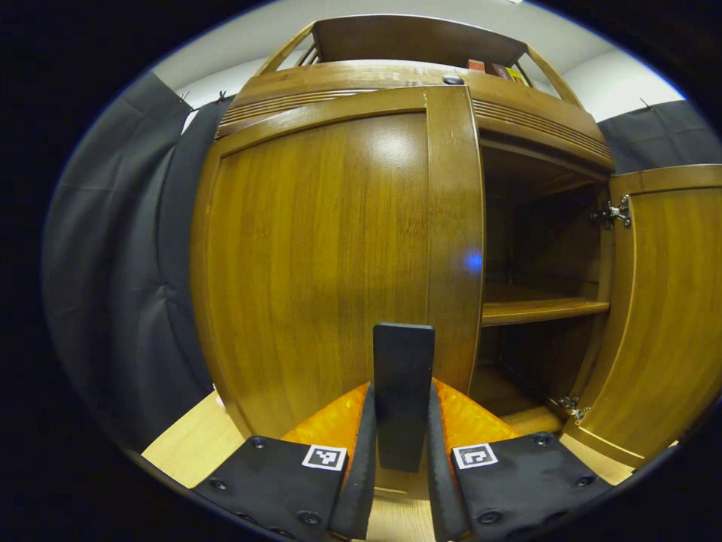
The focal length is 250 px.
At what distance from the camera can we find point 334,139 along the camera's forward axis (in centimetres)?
15.2

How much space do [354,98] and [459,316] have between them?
19.4 cm

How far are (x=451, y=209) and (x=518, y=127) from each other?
0.203 meters

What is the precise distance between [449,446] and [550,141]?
13.99 inches

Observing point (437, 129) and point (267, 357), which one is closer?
point (437, 129)

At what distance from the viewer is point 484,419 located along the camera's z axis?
7.5 cm

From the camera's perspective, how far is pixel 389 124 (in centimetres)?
14.1

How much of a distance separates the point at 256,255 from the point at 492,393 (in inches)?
23.34

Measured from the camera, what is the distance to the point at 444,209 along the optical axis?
133mm

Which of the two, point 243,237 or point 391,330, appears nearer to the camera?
point 391,330

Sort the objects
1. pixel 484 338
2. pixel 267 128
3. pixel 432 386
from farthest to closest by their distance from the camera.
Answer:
pixel 484 338
pixel 267 128
pixel 432 386

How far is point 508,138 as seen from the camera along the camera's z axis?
21.0 cm

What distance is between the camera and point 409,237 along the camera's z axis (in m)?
0.146

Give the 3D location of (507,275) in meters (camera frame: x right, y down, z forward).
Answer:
(0.382, 0.014, 0.549)

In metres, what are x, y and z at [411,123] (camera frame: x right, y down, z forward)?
(0.030, -0.118, 0.137)

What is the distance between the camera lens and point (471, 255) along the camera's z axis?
0.420 feet

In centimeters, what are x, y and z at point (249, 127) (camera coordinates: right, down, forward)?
(-10.5, -14.1, 16.0)

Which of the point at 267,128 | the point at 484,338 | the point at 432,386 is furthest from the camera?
the point at 484,338

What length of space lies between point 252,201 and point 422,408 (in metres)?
0.194

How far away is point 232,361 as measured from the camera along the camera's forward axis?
7.39 inches

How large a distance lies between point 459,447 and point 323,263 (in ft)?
0.457

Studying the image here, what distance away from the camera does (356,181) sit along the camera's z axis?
0.496 feet

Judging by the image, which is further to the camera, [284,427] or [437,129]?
[284,427]
